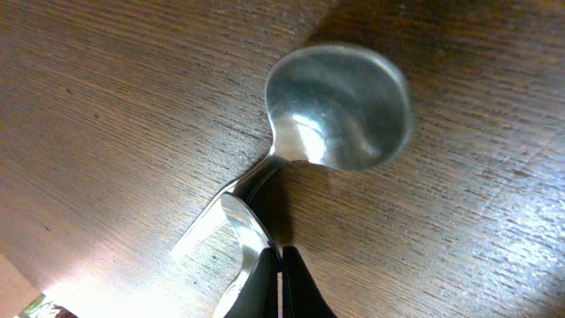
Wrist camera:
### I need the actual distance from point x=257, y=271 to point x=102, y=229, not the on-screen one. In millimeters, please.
It's about 150 millimeters.

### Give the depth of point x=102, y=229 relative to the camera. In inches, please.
Close to 7.0 inches.

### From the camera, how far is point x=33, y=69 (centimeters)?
10.9 centimeters.

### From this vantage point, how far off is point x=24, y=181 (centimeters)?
About 19.3 centimeters.

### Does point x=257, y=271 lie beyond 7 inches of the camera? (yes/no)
No.

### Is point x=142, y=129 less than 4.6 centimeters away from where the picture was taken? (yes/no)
No.

